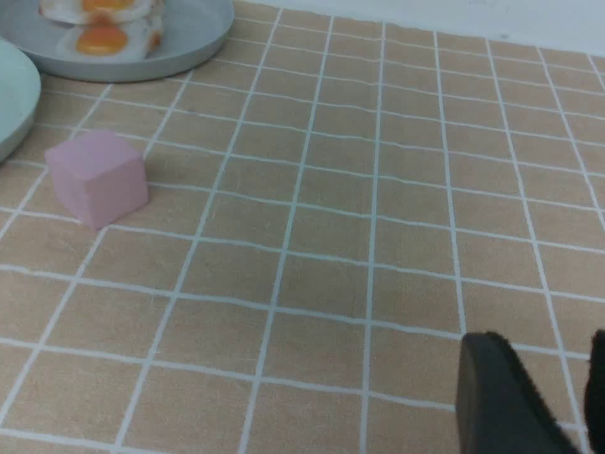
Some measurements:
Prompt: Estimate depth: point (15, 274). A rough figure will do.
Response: 281 mm

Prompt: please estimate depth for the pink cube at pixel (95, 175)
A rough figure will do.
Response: 288 mm

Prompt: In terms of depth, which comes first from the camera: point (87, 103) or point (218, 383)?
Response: point (218, 383)

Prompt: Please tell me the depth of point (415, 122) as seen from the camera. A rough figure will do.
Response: 415 mm

